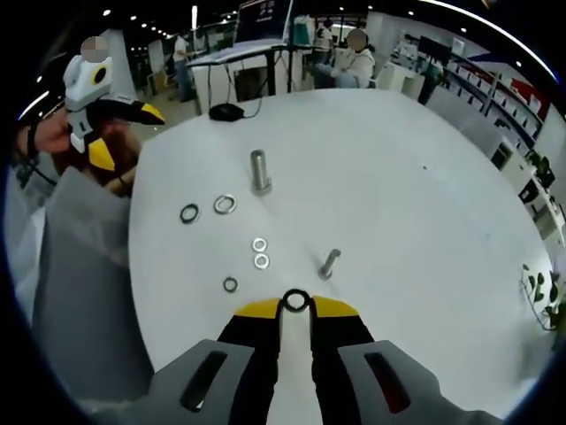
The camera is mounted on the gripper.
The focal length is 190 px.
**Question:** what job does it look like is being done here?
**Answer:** picking up or sorting small hardware parts

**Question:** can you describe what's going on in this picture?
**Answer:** a gripper with yellow tips is working over a white table that has a few metal bolts and ring-shaped washers on it. another white, black and yellow gripper is being held up on the left. behind the table there's a laptop on a stand, some people and shelves in a bright indoor space.

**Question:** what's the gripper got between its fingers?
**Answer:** a small dark ring

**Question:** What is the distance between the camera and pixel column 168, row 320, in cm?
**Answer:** Around 16.8 cm

